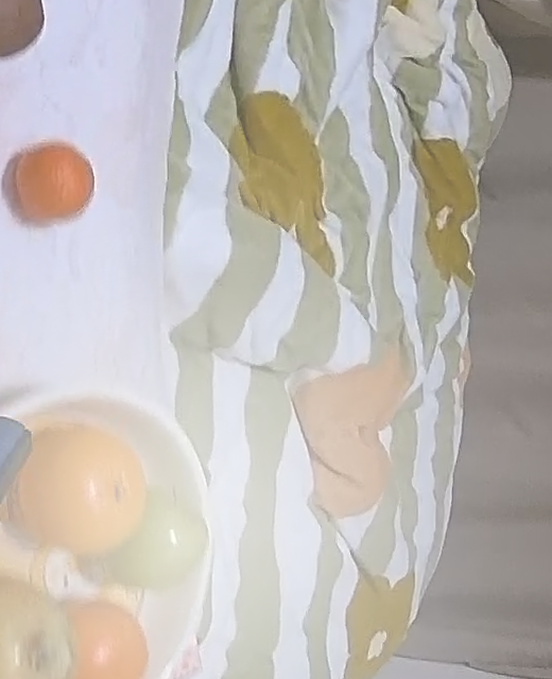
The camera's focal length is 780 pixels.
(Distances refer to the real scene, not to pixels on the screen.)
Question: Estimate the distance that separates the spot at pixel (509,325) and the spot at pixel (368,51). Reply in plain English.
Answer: I'd say 0.669 m.

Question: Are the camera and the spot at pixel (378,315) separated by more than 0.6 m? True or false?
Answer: True.

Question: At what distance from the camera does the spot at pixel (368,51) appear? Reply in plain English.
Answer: Depth: 0.987 m.

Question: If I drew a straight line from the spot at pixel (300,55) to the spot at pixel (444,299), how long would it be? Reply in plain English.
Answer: They're about 0.499 m apart.

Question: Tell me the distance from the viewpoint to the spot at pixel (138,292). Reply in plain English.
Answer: Around 0.416 m.

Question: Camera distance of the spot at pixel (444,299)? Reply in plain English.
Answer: The camera is 1.195 m from the spot at pixel (444,299).

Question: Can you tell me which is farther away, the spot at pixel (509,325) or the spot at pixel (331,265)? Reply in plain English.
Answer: The spot at pixel (509,325) sits farther back.

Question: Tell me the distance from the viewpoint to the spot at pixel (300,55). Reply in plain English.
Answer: 0.831 m.

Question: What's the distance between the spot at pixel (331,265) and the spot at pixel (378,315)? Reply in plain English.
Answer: About 0.131 m.

